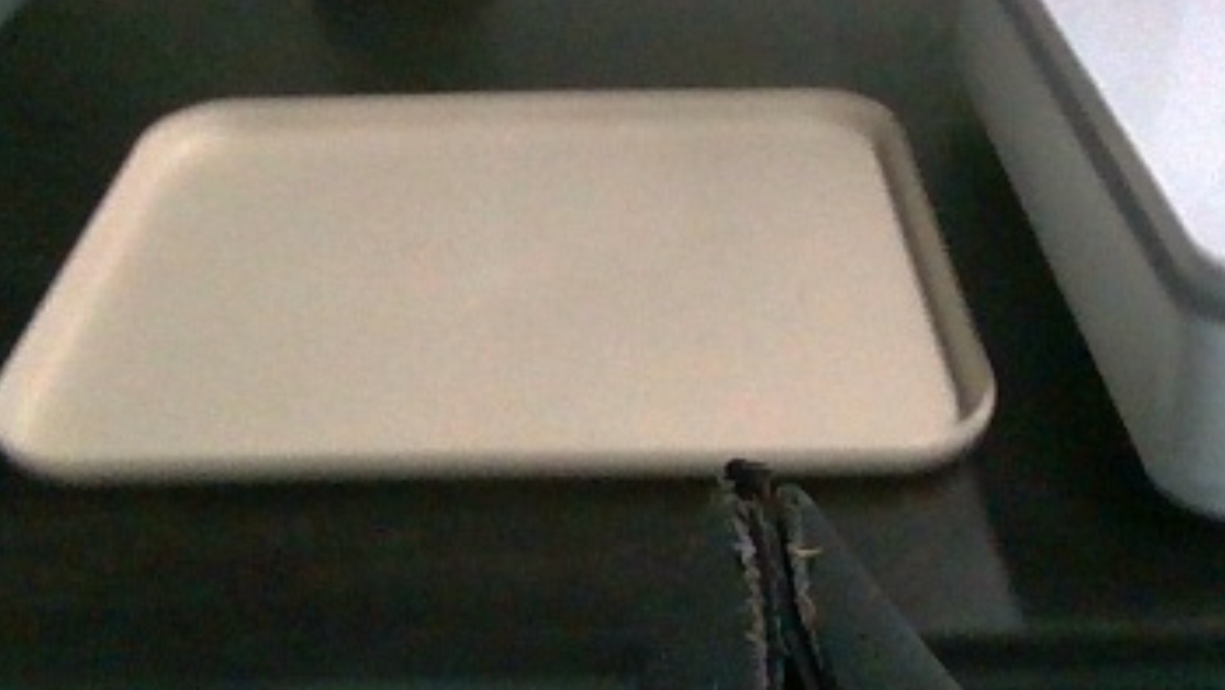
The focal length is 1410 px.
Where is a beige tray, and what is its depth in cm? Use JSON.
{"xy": [435, 281], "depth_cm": 49.2}
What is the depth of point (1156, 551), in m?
0.37
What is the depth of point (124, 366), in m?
0.46
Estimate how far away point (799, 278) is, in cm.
48.5
